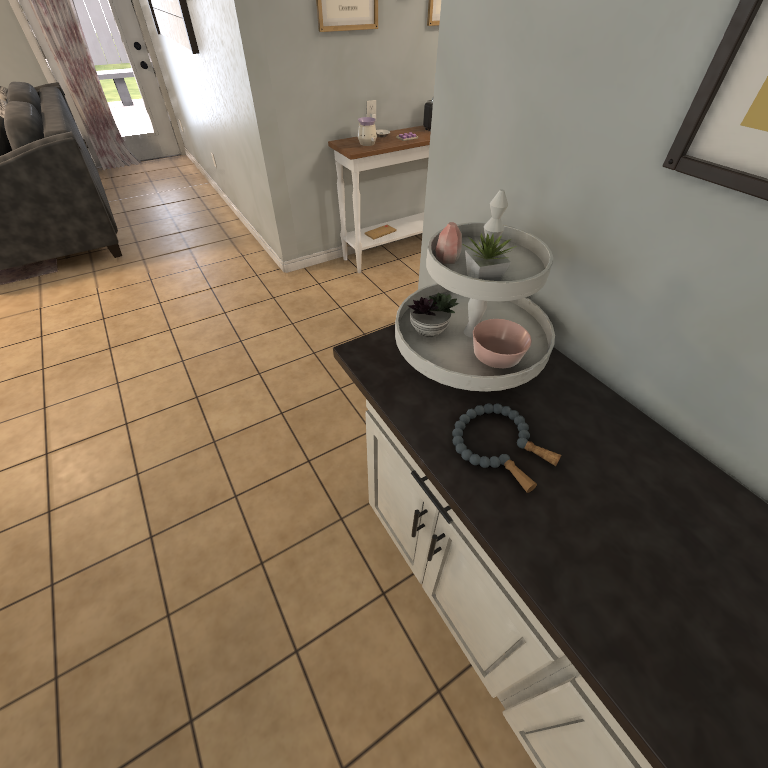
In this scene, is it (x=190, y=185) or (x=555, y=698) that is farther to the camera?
(x=190, y=185)

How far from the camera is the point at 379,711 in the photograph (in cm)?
122.8

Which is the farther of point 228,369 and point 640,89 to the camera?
point 228,369

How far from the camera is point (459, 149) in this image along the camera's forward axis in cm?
104.2

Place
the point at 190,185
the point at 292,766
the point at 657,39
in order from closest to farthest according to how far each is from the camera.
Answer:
the point at 657,39 < the point at 292,766 < the point at 190,185

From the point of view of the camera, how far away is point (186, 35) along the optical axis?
9.110ft

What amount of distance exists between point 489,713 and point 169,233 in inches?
149.22

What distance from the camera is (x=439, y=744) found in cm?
117.8

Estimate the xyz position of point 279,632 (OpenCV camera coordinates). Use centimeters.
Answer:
(-35.7, 85.0, 137.1)

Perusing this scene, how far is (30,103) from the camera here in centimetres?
299.0

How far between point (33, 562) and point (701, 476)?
2.138m

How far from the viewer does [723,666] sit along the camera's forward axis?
1.805 ft

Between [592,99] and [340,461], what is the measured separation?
153.2cm

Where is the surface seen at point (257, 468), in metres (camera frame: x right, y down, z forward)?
(-0.573, 0.383, 1.816)

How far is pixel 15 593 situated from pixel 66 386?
109.2 centimetres

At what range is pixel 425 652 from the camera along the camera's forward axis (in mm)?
1335

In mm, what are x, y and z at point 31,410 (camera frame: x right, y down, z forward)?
(-1792, 135, 2038)

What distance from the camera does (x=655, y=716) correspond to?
51.3 centimetres

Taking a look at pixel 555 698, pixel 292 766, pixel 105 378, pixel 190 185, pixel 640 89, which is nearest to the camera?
pixel 640 89

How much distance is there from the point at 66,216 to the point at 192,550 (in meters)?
2.561

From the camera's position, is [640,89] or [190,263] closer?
[640,89]

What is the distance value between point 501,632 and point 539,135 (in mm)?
1089

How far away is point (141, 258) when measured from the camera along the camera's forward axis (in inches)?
121.71
